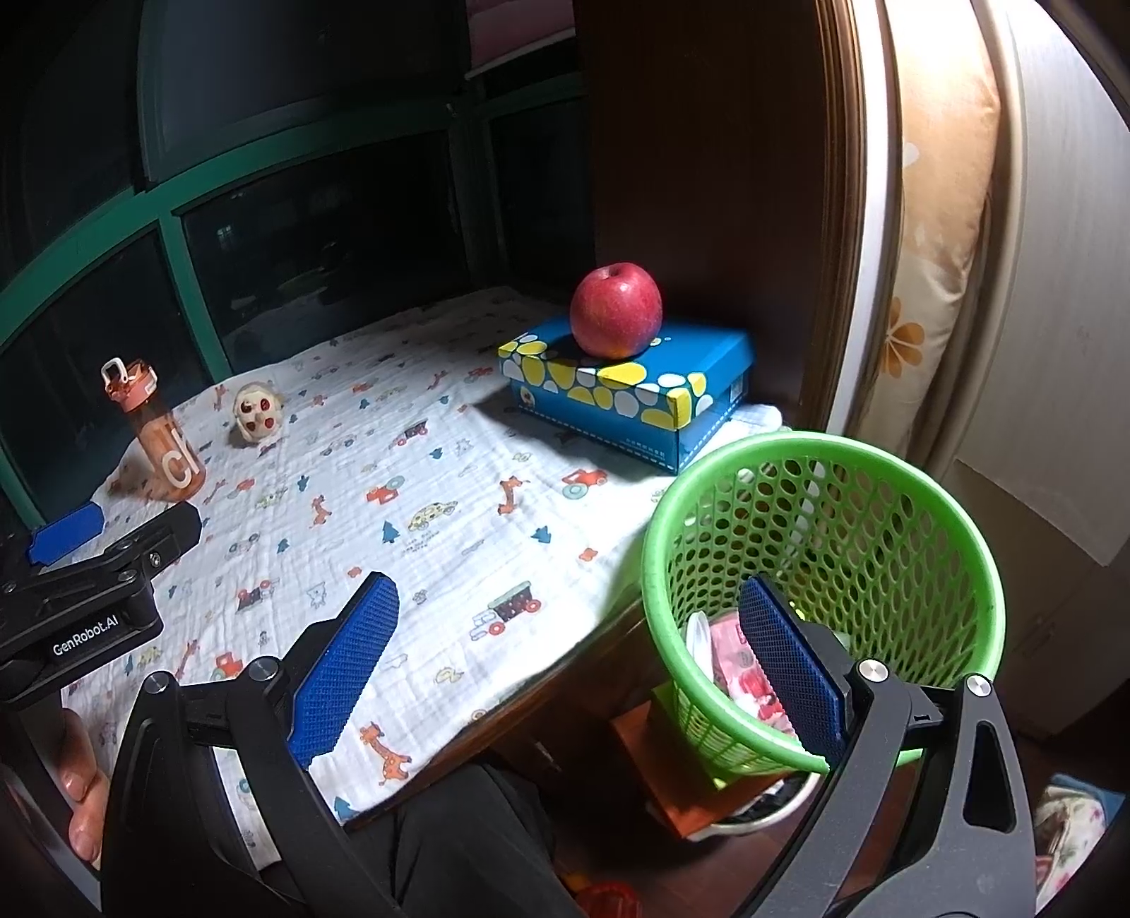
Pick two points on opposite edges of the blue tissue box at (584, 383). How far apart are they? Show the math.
Actual size ≈ 24.8 cm
Opposite edges: (501, 371), (735, 405)
Size in pixels = √((735 - 501)² + (405 - 371)²) = 236 px
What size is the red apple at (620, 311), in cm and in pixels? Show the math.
Actual size ≈ 8.1 cm
Opposite edges: (570, 311), (662, 311)
Size in pixels = 662 - 570 = 92 px
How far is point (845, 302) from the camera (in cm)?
33.9
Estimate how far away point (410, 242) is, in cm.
78.0
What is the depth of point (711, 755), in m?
0.30
